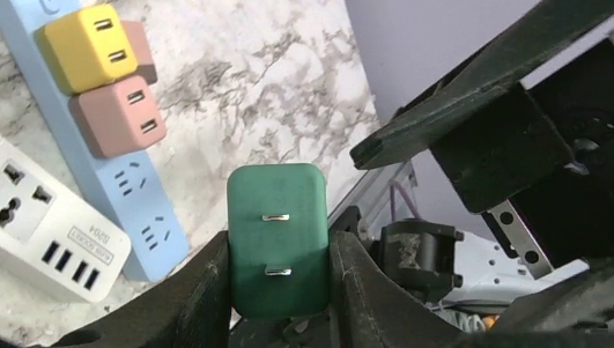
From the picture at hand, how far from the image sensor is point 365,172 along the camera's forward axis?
704 millimetres

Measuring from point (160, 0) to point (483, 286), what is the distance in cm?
39.1

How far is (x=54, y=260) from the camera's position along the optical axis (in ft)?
0.92

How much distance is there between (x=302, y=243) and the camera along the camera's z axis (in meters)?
0.13

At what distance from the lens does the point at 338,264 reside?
0.11 m

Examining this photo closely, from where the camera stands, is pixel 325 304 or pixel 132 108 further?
pixel 132 108

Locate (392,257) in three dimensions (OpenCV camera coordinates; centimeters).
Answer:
(8.5, 8.2, 49.4)

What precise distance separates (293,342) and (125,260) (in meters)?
0.24

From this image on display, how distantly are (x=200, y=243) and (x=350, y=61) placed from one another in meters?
0.39

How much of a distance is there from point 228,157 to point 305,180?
33.8cm

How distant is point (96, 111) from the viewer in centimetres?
28.8

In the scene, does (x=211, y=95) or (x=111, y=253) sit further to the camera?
(x=211, y=95)

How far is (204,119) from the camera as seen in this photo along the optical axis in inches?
17.36

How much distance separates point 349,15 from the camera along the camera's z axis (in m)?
0.76

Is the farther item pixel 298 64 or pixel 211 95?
pixel 298 64

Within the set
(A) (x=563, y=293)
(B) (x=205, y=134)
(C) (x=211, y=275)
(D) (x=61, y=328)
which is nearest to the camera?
(C) (x=211, y=275)

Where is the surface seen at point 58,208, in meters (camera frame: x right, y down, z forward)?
(-0.142, 0.020, 0.285)

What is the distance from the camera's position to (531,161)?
0.690 ft

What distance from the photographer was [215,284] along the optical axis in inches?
4.17

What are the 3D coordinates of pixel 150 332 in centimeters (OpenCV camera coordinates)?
(-2.3, 2.4, 7.5)

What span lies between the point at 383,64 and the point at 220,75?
37.0cm

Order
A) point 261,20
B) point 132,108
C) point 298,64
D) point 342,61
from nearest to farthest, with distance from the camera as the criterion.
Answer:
point 132,108 → point 261,20 → point 298,64 → point 342,61

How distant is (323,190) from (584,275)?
0.10 meters
